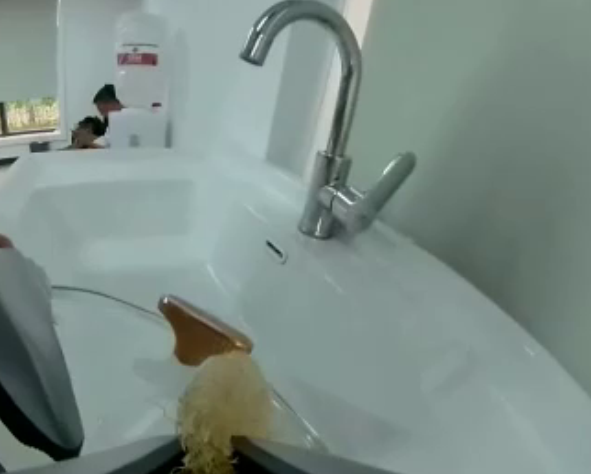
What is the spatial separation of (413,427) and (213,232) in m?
0.43

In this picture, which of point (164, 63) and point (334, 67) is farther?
point (164, 63)

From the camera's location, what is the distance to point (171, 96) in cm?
131.6

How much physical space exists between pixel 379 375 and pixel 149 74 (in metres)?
1.54

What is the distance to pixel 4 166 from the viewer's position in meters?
2.63

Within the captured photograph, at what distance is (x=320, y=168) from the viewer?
0.36 metres

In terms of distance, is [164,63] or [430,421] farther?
[164,63]

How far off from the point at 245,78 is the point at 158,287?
54.4 cm

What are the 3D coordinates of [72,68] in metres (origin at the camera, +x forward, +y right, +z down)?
(2.503, -2.442, -2.204)

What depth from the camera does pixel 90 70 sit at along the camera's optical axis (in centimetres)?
261.0

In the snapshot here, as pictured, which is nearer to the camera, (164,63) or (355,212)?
(355,212)

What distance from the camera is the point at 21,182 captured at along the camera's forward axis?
35.7cm

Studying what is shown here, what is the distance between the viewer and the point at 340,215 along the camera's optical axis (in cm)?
32.5

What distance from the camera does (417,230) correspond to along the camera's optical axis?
475mm

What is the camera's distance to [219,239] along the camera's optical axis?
0.49 metres

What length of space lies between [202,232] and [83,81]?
3649 mm

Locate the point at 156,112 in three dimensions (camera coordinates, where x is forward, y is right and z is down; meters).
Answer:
(1.290, -0.664, -0.667)
